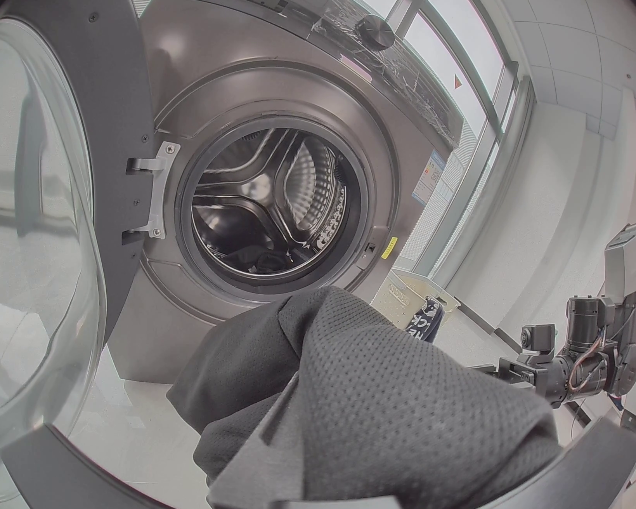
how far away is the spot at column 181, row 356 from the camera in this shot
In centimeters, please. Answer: 34.4
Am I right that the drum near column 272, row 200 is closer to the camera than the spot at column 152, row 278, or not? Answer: No.
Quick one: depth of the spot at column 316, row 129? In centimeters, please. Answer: 26.1
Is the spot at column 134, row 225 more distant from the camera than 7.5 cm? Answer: Yes.
